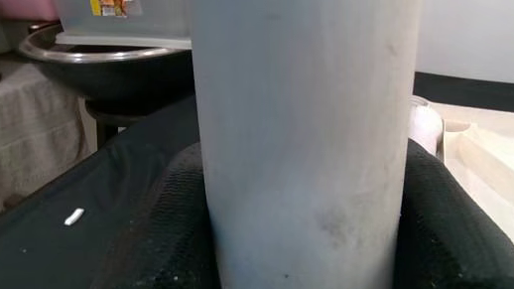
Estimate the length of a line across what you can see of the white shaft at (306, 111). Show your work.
Real size ≈ 3.1 cm
Edges: (198, 111), (408, 111)
Apparent size = 408 - 198 = 210 px
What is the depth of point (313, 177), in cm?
5.6
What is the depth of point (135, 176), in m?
0.408
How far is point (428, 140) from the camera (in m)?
0.399
